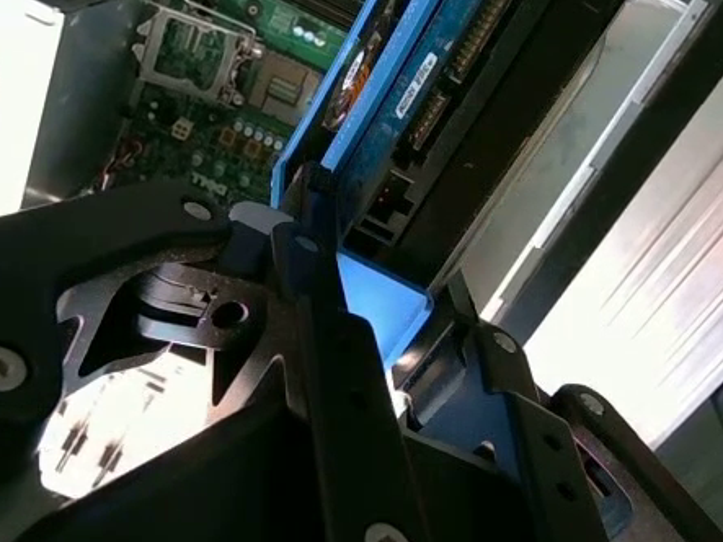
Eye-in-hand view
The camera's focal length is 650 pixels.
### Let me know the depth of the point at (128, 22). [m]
About 0.364 meters from the camera.

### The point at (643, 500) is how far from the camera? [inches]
Maybe 4.2 inches.

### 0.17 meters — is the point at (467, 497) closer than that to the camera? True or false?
true

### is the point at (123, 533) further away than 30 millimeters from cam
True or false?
true

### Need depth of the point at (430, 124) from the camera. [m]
I'd say 0.137 meters.

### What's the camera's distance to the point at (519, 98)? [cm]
13.2 centimeters.

